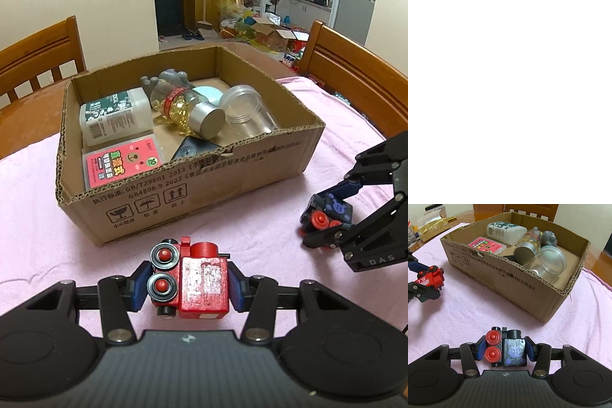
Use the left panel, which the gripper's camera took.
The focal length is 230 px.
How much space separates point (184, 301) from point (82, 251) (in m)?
0.14

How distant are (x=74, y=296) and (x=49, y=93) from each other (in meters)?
0.51

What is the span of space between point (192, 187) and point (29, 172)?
0.24 metres

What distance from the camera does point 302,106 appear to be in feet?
0.74

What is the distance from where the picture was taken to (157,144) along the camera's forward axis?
25.1 centimetres

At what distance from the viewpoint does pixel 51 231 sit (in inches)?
8.36

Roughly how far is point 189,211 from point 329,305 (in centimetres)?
16.3

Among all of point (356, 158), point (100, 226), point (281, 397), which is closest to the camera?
point (281, 397)

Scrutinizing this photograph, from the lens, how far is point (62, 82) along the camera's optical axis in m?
0.41

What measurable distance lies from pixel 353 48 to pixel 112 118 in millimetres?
556

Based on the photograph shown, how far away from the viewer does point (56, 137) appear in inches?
11.69

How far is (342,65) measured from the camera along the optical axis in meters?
0.43

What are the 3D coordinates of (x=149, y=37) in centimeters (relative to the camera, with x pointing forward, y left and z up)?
(160.4, 43.7, 144.6)

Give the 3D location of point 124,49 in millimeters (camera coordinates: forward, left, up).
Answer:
(1598, 658, 1330)

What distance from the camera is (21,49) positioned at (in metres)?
0.43

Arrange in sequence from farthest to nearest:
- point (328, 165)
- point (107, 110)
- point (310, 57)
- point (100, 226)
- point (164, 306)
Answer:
1. point (310, 57)
2. point (328, 165)
3. point (107, 110)
4. point (100, 226)
5. point (164, 306)

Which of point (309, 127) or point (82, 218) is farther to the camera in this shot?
point (309, 127)

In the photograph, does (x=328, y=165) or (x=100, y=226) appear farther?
(x=328, y=165)

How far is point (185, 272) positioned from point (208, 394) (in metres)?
0.10

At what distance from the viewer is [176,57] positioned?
0.32m

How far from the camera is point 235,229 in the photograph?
225 millimetres

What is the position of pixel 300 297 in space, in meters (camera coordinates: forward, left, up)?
(0.086, -0.041, -0.038)

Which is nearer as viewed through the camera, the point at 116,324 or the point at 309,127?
the point at 116,324
